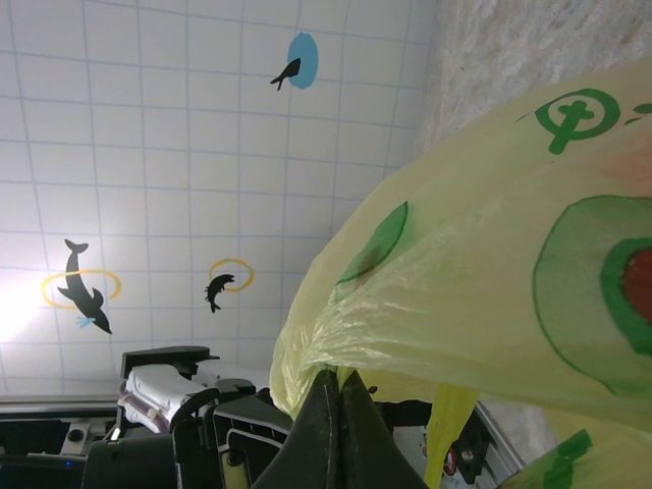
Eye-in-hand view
In camera coordinates, point (x=54, y=402) has a depth of 29.9 in.
Looking through the camera, point (x=330, y=133) is about 27.2 in away.
Measured from the camera, point (x=85, y=318) is 28.9 in away.
The distance from the camera to point (x=222, y=351) is 31.2 in.
The vector from point (x=85, y=318) to point (x=106, y=382) has a length of 5.7 in.
The vector from point (x=222, y=351) to point (x=330, y=133) has a length of 18.5 in.
Between point (x=425, y=125) and point (x=106, y=382), the greater distance from the camera belongs to point (x=106, y=382).
As the crow flies, point (x=425, y=125) to point (x=344, y=142) is 5.8 in.
